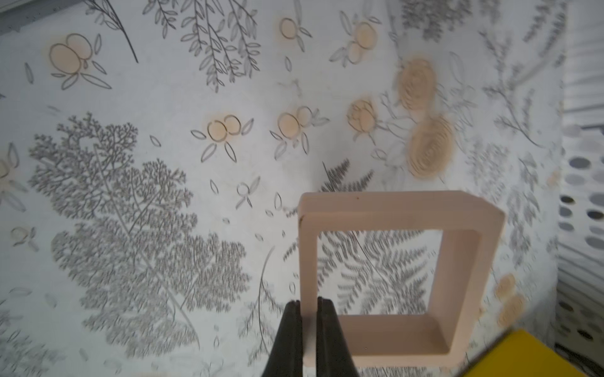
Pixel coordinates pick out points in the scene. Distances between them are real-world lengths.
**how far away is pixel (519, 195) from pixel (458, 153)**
8.6 cm

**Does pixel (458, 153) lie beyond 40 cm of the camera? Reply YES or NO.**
NO

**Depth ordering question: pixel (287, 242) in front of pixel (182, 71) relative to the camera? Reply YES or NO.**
NO

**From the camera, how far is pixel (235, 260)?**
13.3 cm

